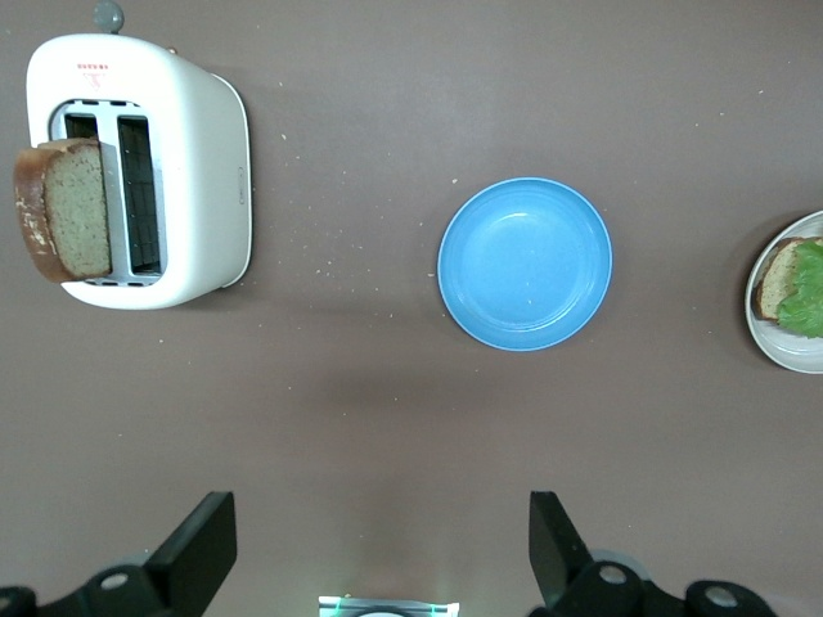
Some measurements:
Looking through the wrist camera, the vertical separation between the gripper's forward line and the toaster at <167, 121> is 20 centimetres up.
The gripper's vertical error to the bread at <58, 174>, expressed in its own frame, is 15 centimetres up.
Measured from the camera, the bread at <58, 174> is 35 centimetres away.
Moving straight along its axis, the tool tip reaches the level of the toaster at <167, 121> after 25 centimetres.
To line the gripper up with the bread at <58, 174>, it needs to move 25 centimetres left.
